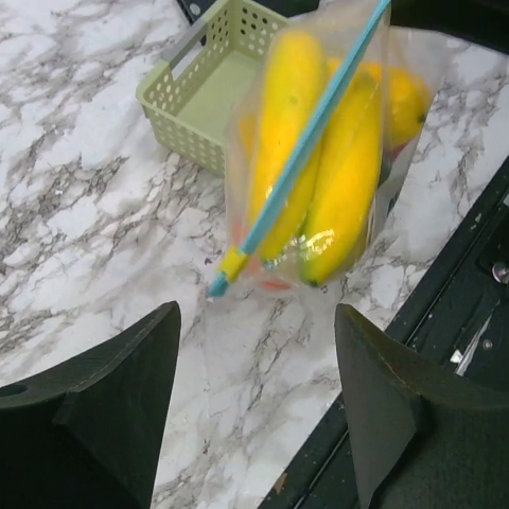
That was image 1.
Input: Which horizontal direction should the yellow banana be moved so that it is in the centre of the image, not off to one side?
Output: Left
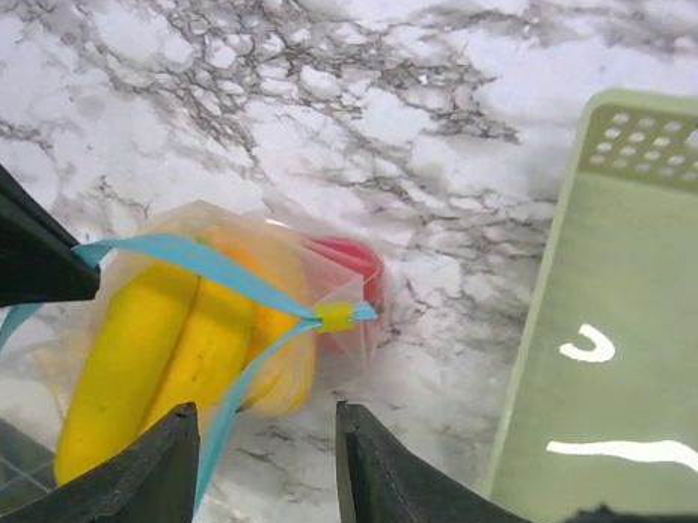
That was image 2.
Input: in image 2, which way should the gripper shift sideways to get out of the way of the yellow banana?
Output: Right
